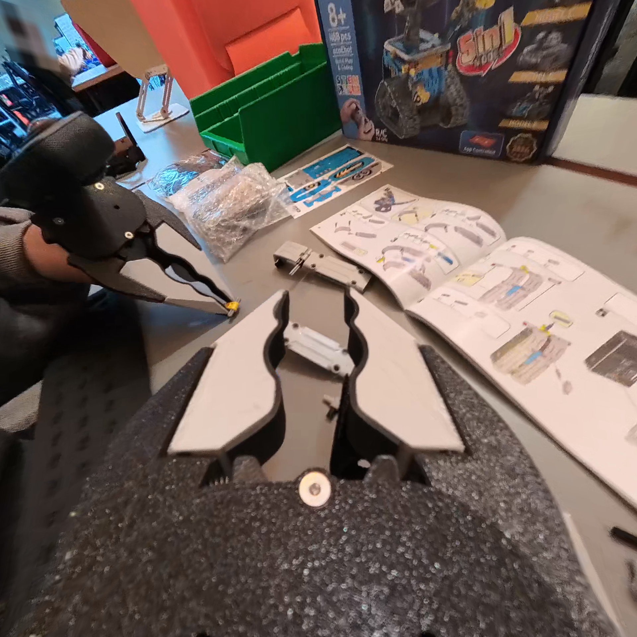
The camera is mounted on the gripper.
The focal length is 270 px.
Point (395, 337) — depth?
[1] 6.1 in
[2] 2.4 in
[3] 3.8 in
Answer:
[3] 3.8 in
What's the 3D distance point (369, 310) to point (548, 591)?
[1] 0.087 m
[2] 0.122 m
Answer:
[1] 0.087 m
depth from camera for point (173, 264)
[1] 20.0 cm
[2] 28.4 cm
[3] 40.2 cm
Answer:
[2] 28.4 cm
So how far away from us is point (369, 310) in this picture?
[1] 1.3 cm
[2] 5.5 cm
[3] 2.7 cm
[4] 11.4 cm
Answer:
[4] 11.4 cm
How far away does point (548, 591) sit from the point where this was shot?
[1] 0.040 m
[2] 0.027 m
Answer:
[1] 0.040 m
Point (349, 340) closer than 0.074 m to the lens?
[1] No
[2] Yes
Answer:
[1] No
